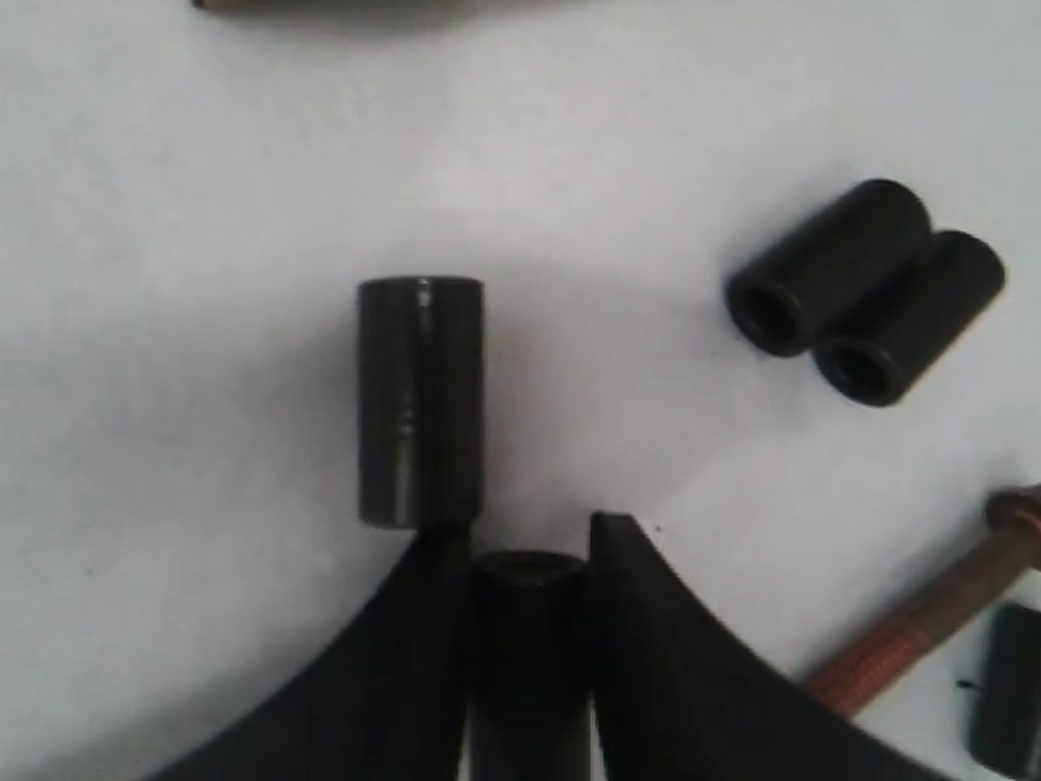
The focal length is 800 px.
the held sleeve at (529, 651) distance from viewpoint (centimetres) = 10.3
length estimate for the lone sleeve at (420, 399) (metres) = 0.033
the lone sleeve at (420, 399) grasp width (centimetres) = 1.7
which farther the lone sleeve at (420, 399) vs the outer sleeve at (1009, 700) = outer sleeve
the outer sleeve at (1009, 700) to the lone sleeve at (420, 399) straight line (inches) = 5.3
